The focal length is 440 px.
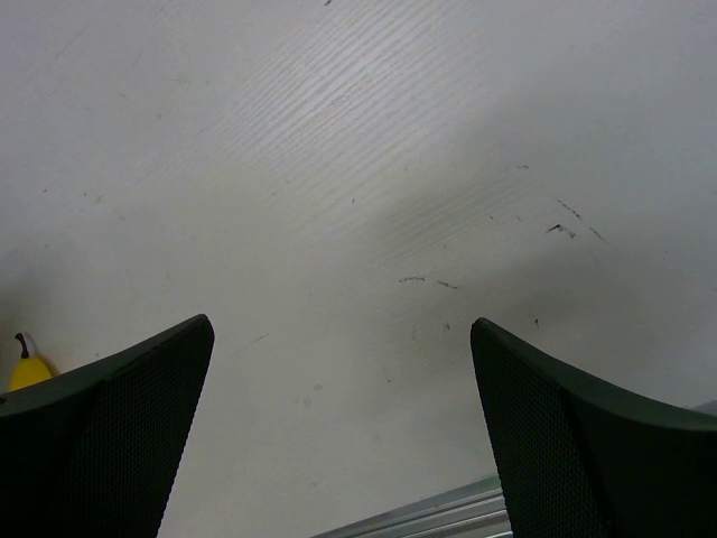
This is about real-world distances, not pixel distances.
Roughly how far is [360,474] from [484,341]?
219mm

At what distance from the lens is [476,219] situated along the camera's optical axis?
24.5cm

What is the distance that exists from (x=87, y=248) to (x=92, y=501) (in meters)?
0.28

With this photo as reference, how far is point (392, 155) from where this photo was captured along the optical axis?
246mm

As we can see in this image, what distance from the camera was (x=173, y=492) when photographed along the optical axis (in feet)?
1.19

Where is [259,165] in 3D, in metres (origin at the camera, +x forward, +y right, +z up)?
(0.267, -0.061, 0.067)

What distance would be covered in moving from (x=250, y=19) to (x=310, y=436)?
0.883ft

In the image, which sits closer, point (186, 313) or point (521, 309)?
point (521, 309)

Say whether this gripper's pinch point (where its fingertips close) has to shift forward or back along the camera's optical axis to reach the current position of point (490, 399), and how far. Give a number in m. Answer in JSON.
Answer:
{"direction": "back", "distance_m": 0.021}

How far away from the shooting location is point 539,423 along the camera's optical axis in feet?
0.30

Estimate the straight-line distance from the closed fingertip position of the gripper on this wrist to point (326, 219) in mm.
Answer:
128

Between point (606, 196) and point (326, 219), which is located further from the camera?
point (326, 219)

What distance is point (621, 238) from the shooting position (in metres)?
0.23

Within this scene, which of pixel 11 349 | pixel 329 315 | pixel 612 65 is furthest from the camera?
pixel 11 349

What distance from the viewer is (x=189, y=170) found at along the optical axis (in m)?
0.28

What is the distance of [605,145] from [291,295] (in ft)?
0.65

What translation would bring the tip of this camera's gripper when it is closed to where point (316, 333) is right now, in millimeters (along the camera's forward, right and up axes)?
(139, -22, -21)

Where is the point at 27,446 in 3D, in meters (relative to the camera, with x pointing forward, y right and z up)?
(0.069, -0.052, -0.027)

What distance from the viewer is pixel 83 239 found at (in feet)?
1.03

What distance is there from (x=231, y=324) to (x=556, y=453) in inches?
9.93

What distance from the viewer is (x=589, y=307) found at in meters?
0.24

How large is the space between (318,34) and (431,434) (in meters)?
0.25

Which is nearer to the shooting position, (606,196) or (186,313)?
(606,196)

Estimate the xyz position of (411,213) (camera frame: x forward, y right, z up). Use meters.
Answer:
(0.253, 0.030, 0.036)

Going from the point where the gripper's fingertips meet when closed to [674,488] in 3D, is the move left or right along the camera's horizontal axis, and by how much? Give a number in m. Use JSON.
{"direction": "right", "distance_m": 0.047}

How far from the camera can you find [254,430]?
0.32 meters

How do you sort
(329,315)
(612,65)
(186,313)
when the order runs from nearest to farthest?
(612,65) < (329,315) < (186,313)
